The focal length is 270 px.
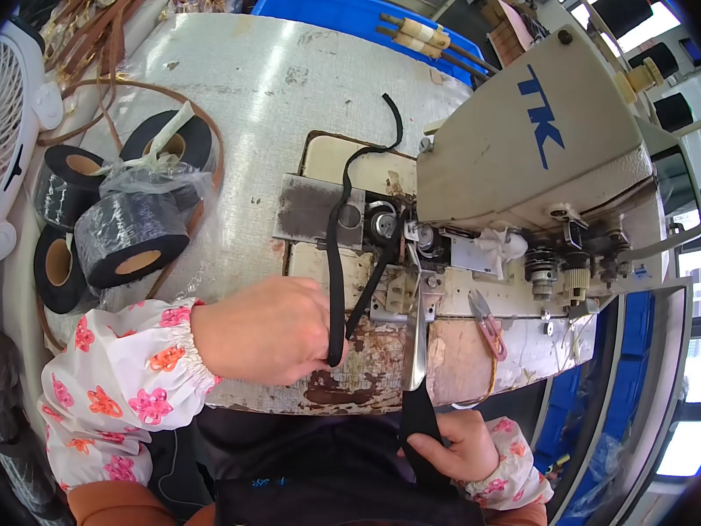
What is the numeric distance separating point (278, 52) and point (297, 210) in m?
0.224

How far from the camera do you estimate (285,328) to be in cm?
15.3

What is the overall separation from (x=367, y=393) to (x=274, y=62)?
39.0 cm

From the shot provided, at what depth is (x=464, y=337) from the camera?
0.948 ft

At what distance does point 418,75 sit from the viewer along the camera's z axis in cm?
32.5

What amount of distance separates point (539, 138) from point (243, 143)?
9.71 inches

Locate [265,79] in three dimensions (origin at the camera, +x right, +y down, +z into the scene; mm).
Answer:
(-97, -211, 246)

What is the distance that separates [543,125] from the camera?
91 millimetres

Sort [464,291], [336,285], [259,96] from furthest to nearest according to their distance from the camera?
[464,291]
[259,96]
[336,285]

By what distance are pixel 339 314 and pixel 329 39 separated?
36.5cm

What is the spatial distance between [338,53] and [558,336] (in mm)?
588

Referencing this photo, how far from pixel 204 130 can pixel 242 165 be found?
0.055 meters

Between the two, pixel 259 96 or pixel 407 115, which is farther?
pixel 407 115

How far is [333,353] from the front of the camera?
0.551ft

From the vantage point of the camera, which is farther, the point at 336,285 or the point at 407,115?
the point at 407,115

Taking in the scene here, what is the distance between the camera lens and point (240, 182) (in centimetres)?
22.9

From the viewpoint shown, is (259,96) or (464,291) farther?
(464,291)

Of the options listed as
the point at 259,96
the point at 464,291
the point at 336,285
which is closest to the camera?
the point at 336,285

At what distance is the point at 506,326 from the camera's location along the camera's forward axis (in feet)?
1.056

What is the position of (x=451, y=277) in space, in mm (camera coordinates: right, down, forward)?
(115, 16, 292)

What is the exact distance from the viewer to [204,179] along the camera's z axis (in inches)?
4.61

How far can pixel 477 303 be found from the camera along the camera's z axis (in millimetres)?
297

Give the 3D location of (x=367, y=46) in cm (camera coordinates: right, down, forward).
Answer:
(2.8, -32.0, 30.2)
